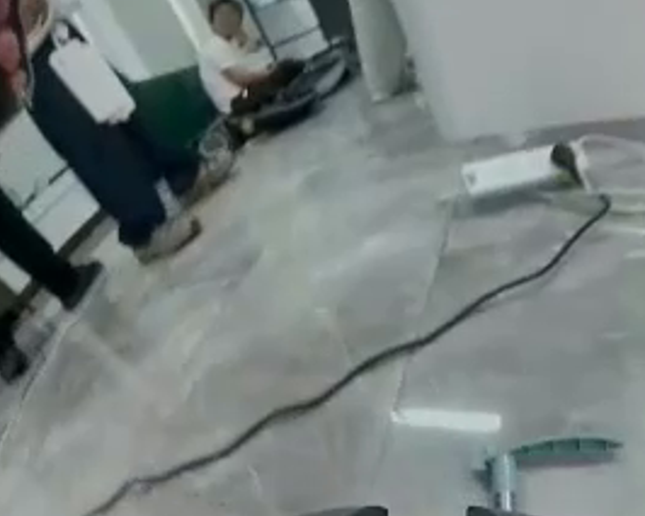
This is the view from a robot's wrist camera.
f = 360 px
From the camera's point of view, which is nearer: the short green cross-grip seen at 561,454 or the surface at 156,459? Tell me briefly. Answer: The short green cross-grip seen at 561,454 is nearer.
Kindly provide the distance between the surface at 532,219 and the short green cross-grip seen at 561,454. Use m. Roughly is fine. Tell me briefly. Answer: I get 0.36 meters.
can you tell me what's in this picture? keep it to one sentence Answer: a tilted, blurry view of a shiny grey floor with a dark cable running across it, a green-handled object at the bottom right, a white object near the right side, and a few people in the background, one of them sitting on the floor.
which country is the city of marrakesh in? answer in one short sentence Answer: marrakesh is in morocco.
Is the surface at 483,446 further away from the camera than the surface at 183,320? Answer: nope
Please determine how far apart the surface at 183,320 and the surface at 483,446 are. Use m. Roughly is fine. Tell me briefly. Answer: I get 0.62 meters.
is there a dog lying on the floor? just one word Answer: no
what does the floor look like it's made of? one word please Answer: tile
